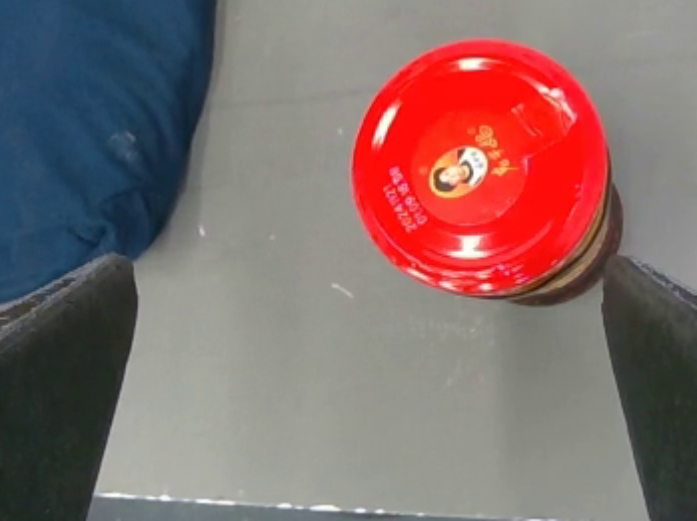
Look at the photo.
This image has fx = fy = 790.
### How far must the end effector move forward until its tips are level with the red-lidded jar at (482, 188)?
4 cm

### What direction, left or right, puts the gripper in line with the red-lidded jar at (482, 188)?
right

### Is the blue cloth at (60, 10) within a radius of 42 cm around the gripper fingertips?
yes

